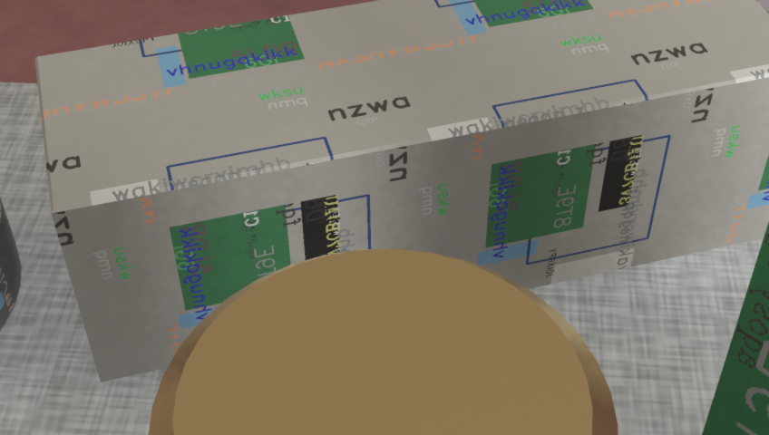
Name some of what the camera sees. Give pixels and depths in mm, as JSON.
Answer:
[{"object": "box", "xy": [399, 149], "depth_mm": 291}]

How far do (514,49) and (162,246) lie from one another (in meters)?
0.108

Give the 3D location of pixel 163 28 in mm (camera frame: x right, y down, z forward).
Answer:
(-359, -308, 1898)

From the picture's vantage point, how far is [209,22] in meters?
1.909

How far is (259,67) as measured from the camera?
0.313 metres

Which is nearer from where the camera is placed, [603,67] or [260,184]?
[260,184]

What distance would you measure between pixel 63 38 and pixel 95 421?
5.464 ft

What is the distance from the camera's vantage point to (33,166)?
1.262 feet

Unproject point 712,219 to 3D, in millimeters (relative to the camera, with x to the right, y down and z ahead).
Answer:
(97, 1, 344)

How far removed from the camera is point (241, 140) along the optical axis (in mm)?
291

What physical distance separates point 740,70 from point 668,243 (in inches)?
2.36

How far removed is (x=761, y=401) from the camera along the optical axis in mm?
184

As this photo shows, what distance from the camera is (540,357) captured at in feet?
0.548

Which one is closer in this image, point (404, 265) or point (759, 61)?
point (404, 265)

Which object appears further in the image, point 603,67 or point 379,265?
point 603,67

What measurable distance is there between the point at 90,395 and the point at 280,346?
165mm

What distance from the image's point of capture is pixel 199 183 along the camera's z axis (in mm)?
281

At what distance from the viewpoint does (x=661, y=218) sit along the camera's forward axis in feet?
1.107
